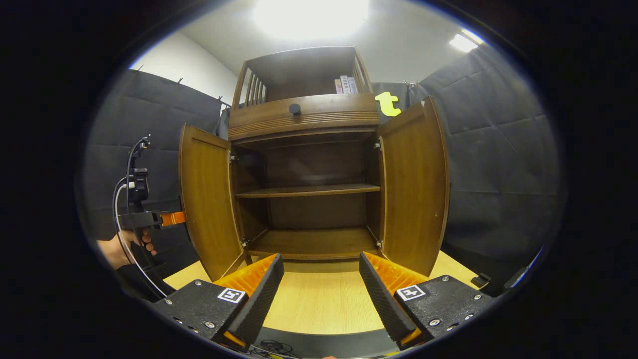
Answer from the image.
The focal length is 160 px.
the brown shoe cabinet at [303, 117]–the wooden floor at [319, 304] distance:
647 mm
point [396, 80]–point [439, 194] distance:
1444 mm
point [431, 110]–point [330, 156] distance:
606 mm
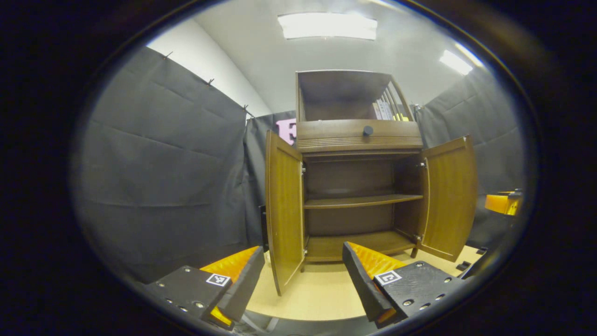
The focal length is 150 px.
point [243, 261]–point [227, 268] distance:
18 mm
